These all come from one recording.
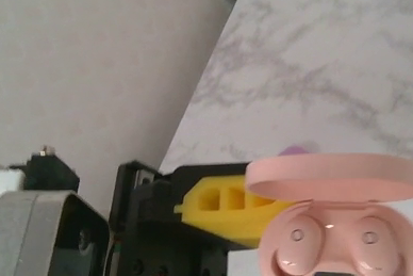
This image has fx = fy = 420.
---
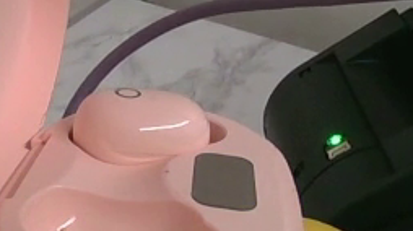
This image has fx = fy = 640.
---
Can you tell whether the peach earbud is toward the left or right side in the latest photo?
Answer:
left
